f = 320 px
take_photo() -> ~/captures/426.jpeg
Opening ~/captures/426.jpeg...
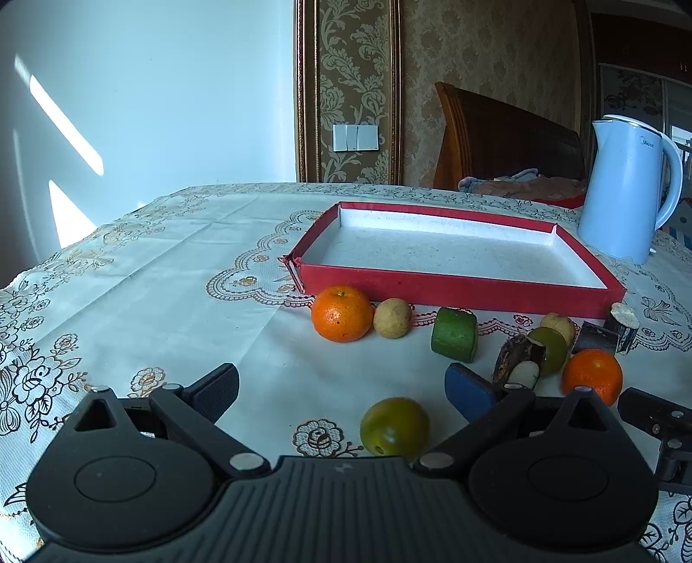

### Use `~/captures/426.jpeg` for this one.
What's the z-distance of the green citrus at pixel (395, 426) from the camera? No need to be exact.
0.13 metres

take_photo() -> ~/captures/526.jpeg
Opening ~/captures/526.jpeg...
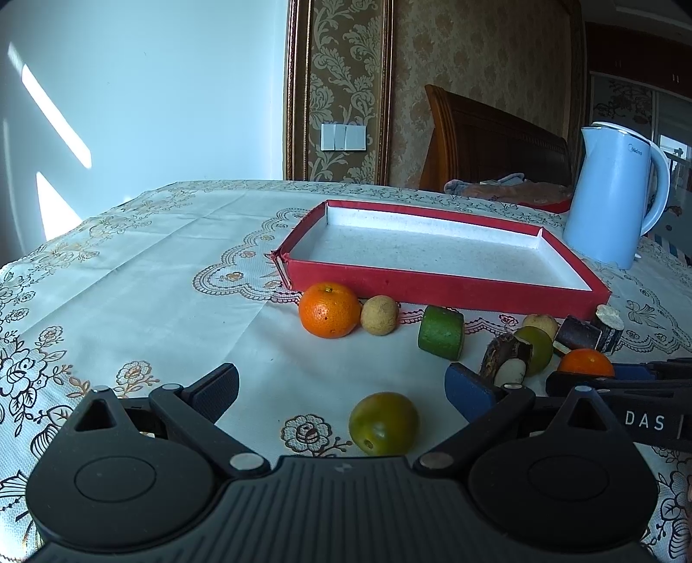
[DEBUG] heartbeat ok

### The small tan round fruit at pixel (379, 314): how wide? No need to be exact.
0.03 metres

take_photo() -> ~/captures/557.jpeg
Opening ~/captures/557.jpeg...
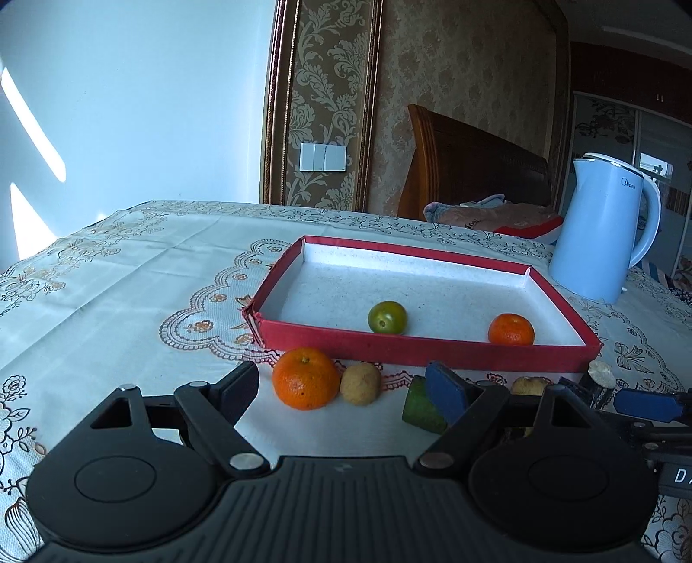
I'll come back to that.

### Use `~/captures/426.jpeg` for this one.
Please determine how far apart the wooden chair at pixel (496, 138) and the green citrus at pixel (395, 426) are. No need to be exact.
1.55 metres

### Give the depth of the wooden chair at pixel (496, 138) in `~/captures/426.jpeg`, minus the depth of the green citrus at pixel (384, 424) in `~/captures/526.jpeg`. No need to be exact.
1.15 metres

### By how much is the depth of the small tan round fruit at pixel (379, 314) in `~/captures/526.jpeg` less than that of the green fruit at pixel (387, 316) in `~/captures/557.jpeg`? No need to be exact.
0.04 metres

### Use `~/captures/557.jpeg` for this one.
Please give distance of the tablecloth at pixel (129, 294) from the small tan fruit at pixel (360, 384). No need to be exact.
0.27 metres

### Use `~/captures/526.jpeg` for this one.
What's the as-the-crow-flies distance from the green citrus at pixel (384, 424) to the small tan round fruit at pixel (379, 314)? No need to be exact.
0.10 metres

